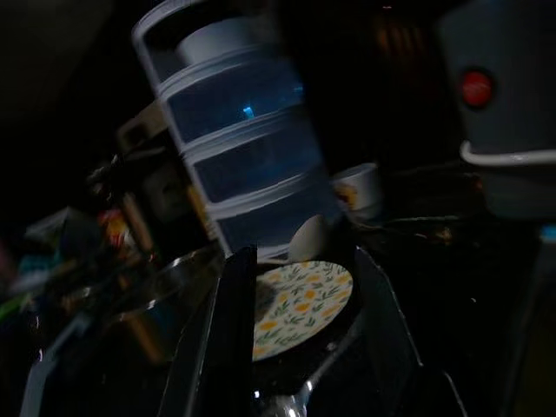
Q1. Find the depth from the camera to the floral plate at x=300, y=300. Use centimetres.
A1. Roughly 39.9 cm.

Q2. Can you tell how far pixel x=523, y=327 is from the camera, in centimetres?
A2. I'd say 28.2 cm.

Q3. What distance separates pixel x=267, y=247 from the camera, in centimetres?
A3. Looks like 58.9 cm.

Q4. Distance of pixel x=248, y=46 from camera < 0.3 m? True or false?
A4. False.

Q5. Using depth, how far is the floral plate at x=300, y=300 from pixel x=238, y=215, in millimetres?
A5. They're about 234 mm apart.

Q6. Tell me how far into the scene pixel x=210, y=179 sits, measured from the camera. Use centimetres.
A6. Looks like 59.8 cm.

